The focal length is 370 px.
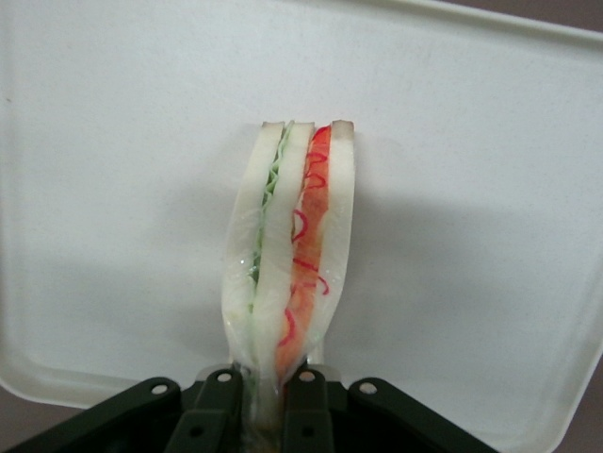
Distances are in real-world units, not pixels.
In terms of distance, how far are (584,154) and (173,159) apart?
0.227 metres

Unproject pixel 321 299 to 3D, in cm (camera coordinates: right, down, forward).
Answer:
(0.6, 2.3, 12.3)

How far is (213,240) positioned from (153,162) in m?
0.055

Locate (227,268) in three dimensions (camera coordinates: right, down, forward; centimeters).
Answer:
(-2.7, 1.3, 12.7)

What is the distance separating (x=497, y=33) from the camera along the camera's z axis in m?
0.183

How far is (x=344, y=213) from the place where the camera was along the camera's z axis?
0.132 meters

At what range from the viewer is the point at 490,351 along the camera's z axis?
0.768ft

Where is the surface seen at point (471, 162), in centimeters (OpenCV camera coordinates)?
(9.3, -3.8, 20.1)

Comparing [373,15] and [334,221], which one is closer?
[334,221]

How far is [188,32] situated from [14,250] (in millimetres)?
165

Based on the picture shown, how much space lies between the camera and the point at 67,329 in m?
0.234

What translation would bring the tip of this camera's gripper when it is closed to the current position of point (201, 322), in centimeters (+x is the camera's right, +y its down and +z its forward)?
(-5.3, 0.5, 6.8)

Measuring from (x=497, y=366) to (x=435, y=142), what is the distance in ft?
0.498

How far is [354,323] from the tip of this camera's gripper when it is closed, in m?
0.080

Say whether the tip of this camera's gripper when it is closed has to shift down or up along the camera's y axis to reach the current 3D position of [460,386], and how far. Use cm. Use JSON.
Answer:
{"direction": "down", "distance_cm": 5.1}

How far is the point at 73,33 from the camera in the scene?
0.610 feet

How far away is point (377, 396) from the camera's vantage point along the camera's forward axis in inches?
4.12

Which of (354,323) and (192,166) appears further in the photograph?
(354,323)

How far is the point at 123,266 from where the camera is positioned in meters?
0.222

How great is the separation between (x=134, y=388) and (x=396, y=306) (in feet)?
0.520

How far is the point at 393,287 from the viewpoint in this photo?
0.730 feet

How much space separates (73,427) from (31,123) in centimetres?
17.6

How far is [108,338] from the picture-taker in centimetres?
23.6

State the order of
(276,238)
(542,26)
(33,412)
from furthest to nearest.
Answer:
(33,412) → (542,26) → (276,238)

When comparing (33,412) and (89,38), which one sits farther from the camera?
(33,412)

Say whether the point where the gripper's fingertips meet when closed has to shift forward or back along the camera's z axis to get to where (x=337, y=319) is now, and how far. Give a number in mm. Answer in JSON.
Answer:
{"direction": "forward", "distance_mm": 65}

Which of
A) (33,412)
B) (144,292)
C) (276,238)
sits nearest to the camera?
(276,238)
